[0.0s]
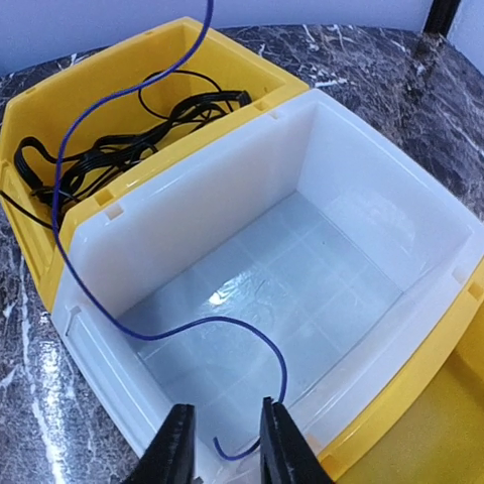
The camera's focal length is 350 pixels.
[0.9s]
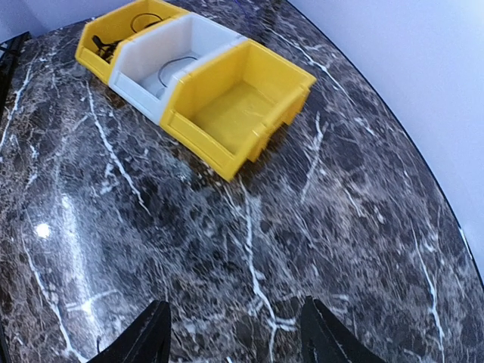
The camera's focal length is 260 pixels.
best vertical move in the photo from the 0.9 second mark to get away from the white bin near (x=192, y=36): down
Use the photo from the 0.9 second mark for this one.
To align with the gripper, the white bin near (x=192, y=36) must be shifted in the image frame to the right.
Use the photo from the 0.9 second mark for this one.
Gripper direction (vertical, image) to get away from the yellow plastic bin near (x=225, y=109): down.
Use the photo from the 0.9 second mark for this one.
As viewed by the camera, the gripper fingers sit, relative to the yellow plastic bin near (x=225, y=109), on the right.
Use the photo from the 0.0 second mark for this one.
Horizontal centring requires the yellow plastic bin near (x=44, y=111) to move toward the right.
